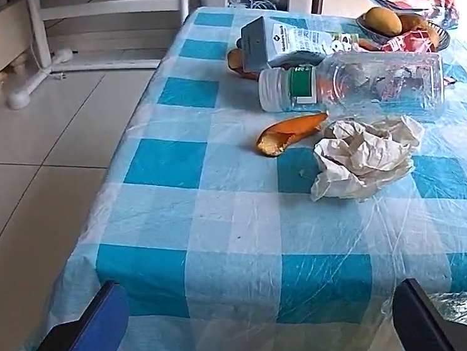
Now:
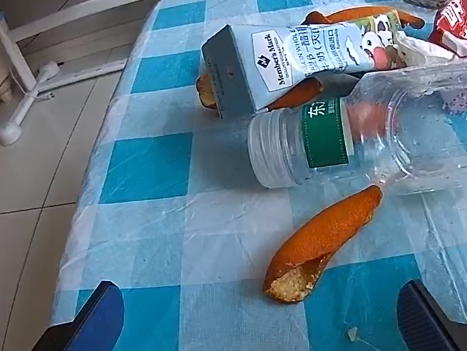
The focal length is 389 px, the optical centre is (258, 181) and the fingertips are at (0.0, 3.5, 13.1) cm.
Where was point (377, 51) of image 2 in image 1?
[339, 51]
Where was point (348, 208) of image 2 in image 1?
[308, 118]
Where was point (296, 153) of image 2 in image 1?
[285, 88]
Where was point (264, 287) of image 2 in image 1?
[255, 146]
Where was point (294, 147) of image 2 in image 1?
[284, 86]
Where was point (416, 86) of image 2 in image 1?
[359, 74]
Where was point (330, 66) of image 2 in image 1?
[310, 50]
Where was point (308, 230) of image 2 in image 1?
[285, 122]
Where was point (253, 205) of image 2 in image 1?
[255, 116]
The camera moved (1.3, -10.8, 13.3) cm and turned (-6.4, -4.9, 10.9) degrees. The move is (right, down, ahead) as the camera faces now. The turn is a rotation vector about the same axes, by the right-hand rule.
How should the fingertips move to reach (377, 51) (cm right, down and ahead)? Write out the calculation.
Match in image 1: (339, 51)
Lens distortion: significant, but it mostly cancels in the depth
Corrected for the turn = (339, 51) rotated by (6.4, 4.9, -10.9) degrees = (347, -20)
Shift in y = -20 - 51 = -71 px
Pixels from centre = -20 - 181 = -201 px
Depth = (focal length · move down - pixels from centre · move ahead) / shift = (389 · (-10.8) - (-201) · 13.3) / (-71) = (-4201.2 - (-2673.3)) / (-71) = -1527.9 / (-71) = 21.5 cm
Right of the camera ≈ 7.1 cm
Down from the camera ≈ -7.7 cm
From the fingertips = (right, down, depth) - fingertips = (7.1, -7.7, 21.5) - (0.0, 3.5, 13.1) = (7.1, -11.2, 8.4) cm
Between the fingers? no
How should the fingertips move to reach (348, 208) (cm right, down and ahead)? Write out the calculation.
Match in image 1: (308, 118)
Lens distortion: small
Corrected for the turn = (308, 118) rotated by (6.4, 4.9, -10.9) degrees = (326, 59)
Shift in y = 59 - 208 = -149 px
Pixels from centre = 59 - 181 = -122 px
Depth = (focal length · move down - pixels from centre · move ahead) / shift = (389 · (-10.8) - (-122) · 13.3) / (-149) = (-4201.2 - (-1622.6)) / (-149) = -2578.6 / (-149) = 17.3 cm
Right of the camera = (x - centre x) · depth / focal length = (348 - 258) · 17.3 / 389 = 4.0 cm
Down from the camera = (y - centre y) · depth / focal length = (208 - 181) · 17.3 / 389 = 1.2 cm
From the fingertips = (right, down, depth) - fingertips = (4.0, 1.2, 17.3) - (0.0, 3.5, 13.1) = (4.0, -2.3, 4.2) cm
Between the fingers? no
